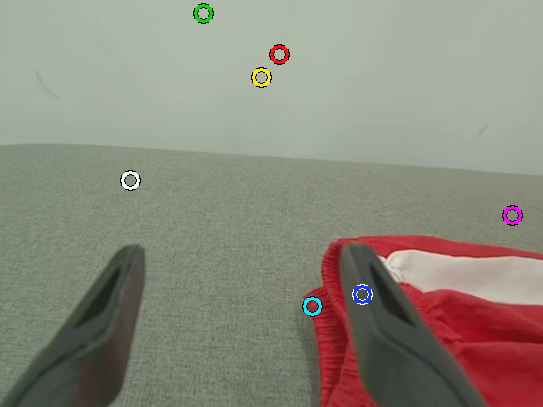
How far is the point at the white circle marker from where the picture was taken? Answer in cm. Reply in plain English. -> I'd estimate 37.6 cm.
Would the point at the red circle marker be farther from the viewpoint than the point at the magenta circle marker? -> Yep
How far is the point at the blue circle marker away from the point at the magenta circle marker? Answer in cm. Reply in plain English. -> They're about 32.2 cm apart.
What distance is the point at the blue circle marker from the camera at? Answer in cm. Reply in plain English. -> Roughly 8.8 cm from the viewpoint.
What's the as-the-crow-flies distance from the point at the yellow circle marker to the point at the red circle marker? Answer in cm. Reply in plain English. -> Looks like 3.3 cm.
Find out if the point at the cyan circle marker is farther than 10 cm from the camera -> Yep
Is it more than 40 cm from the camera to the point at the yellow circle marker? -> Yep
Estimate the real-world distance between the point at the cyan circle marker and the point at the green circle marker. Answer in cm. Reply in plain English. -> Around 41.8 cm, point to point.
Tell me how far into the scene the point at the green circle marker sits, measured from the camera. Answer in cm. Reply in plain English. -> About 54.5 cm from the camera.
